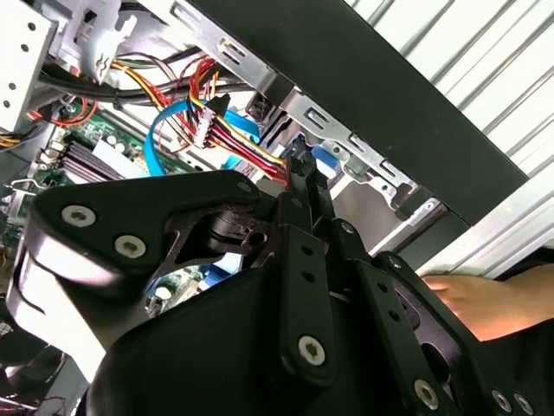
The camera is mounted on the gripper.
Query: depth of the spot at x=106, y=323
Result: Approx. 0.068 meters.
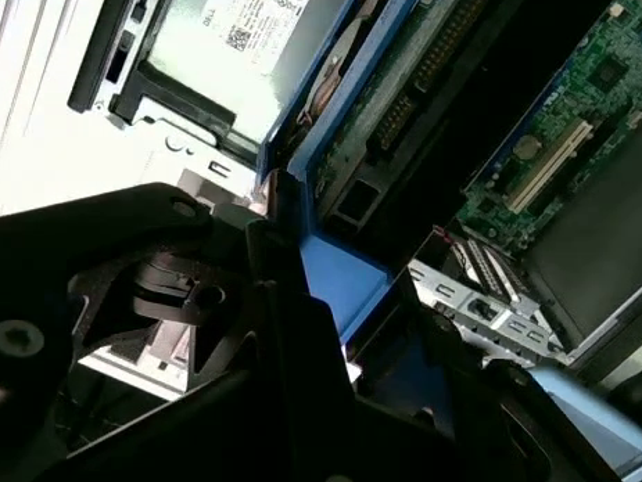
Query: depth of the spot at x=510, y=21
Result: Approx. 0.114 meters.
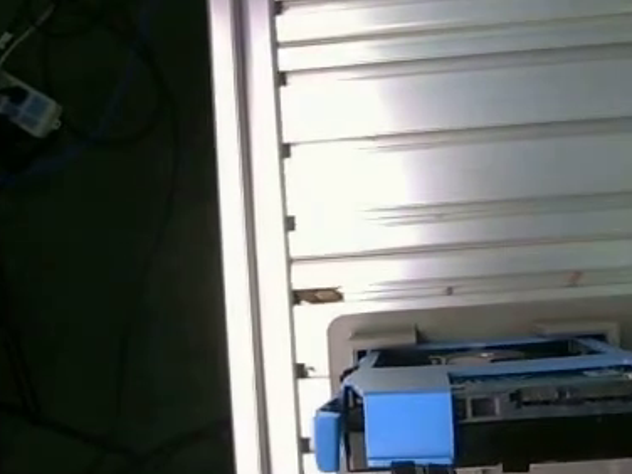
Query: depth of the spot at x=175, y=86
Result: Approx. 1.249 meters.
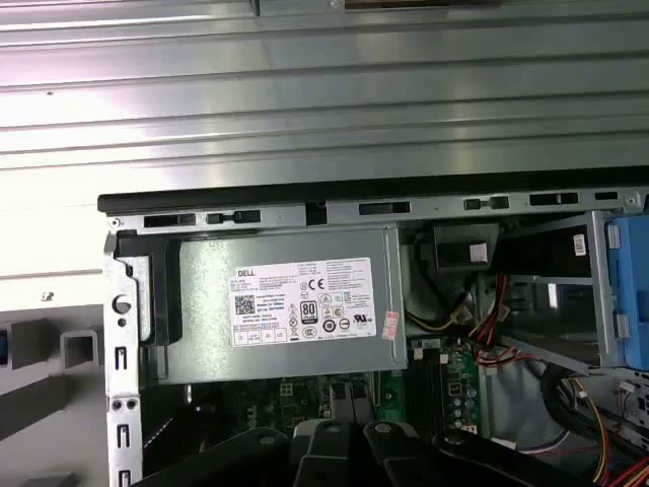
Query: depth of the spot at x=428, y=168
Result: Approx. 0.384 meters.
